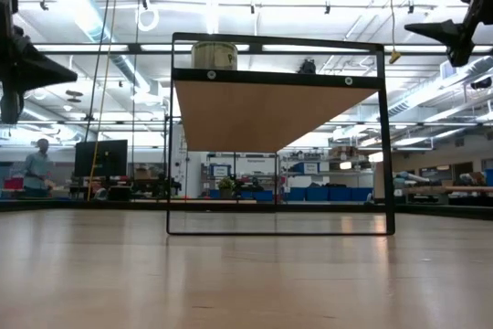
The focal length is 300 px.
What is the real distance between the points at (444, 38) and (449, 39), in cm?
0.7
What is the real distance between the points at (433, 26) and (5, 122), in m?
0.673
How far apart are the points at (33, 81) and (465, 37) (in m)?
0.650
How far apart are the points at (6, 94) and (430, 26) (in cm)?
65.7
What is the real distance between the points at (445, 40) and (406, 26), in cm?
5.9
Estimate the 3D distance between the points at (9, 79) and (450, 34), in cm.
64.4
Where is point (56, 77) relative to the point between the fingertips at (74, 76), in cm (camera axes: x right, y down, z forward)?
-1.9, 0.6, -1.6
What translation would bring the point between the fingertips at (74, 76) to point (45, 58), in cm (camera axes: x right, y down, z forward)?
-3.2, -1.9, -2.2
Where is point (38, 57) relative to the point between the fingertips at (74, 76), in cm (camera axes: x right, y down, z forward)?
-3.9, -2.0, -2.5
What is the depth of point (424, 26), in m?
0.467
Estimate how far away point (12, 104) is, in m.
0.458
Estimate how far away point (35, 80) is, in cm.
42.1
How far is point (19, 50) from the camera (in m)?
0.386
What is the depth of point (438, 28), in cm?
46.0
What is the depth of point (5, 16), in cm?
35.2
